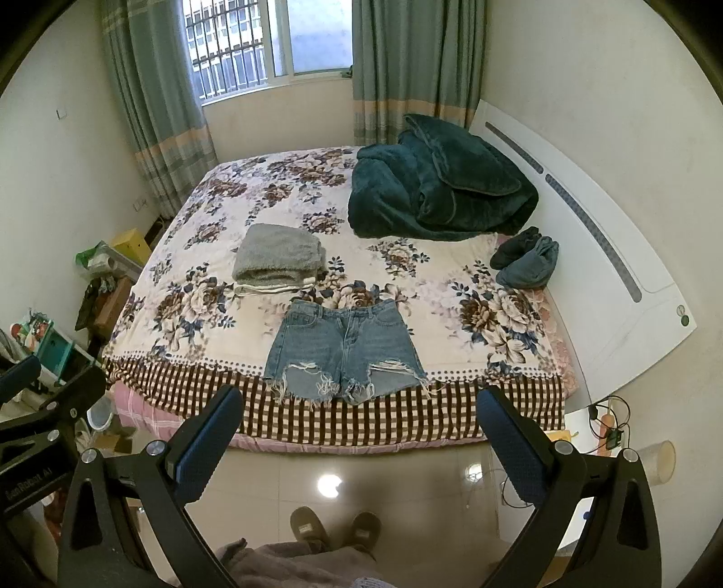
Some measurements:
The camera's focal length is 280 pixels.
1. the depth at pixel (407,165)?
112.4 centimeters.
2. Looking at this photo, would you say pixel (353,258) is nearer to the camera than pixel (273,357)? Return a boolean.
False
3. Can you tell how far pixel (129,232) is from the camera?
153.4 centimeters.
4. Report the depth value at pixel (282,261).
87.8 centimeters.
